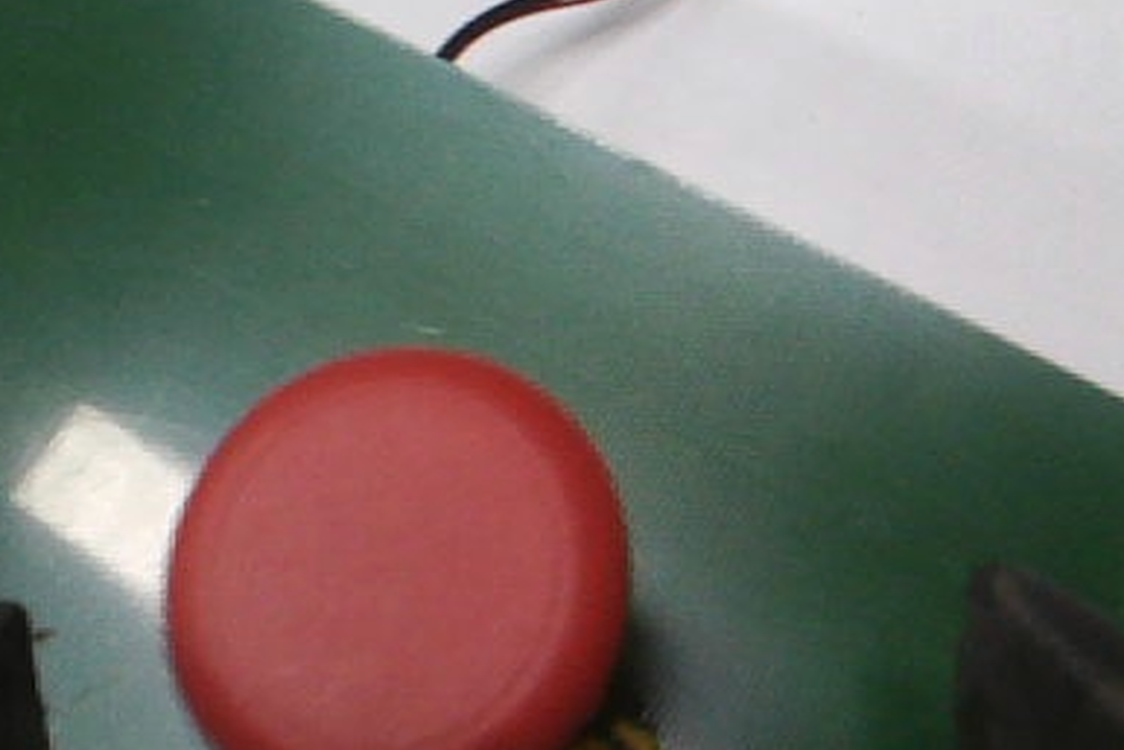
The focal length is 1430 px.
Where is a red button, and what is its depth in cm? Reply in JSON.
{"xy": [398, 573], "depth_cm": 10.9}
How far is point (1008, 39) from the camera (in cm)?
28.7
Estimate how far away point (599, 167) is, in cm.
20.4
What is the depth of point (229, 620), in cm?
10.9
